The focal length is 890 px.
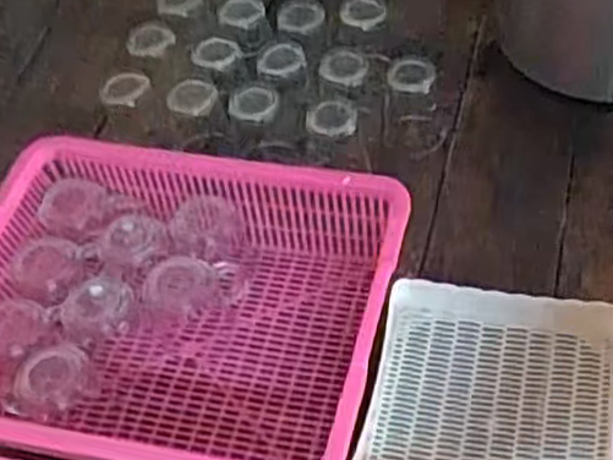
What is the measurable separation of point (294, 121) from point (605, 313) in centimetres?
39.4

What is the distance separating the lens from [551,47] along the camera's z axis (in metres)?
1.210

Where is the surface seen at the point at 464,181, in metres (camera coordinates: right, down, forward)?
(0.176, -0.054, 0.974)

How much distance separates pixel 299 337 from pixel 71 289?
21.1 cm

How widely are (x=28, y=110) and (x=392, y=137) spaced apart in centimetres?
41.1

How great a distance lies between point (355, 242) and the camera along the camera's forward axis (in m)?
0.868

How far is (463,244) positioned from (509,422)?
18.7 centimetres

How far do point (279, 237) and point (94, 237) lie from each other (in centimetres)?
17.7

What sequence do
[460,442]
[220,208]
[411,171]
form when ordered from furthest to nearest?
1. [411,171]
2. [220,208]
3. [460,442]

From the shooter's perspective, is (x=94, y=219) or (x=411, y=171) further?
(x=411, y=171)

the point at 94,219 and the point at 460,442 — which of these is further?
the point at 94,219

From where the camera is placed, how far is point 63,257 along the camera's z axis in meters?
0.840

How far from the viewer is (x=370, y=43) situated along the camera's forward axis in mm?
1013

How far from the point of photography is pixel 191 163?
33.97 inches

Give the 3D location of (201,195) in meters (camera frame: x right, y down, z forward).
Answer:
(-0.101, -0.034, 0.884)

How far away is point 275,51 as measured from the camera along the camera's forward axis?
97.3 cm

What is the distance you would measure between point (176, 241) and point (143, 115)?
0.189 m

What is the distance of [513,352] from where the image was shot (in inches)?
31.64

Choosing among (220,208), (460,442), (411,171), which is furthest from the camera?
(411,171)

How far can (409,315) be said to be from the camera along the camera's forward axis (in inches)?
32.53

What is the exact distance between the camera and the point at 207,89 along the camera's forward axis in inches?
36.72

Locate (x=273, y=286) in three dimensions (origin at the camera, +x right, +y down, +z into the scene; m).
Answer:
(-0.032, 0.057, 0.891)
